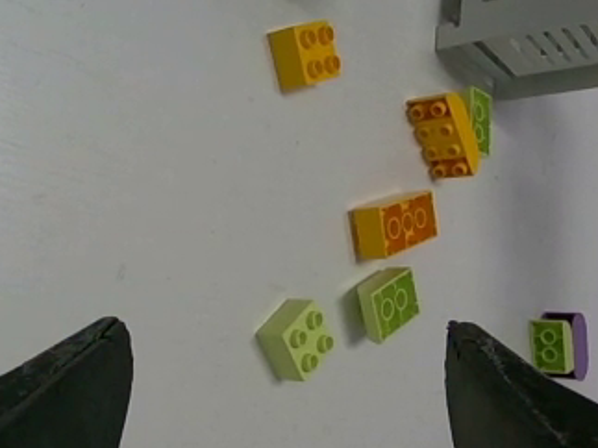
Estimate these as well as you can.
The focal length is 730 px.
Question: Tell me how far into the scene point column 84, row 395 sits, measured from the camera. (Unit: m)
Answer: 0.119 m

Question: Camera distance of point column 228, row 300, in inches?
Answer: 14.5 in

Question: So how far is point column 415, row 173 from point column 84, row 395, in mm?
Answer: 413 mm

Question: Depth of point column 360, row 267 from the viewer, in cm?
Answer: 45.5 cm

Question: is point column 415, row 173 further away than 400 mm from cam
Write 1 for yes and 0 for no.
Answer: 1

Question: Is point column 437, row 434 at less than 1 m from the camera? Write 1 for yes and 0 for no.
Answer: 1

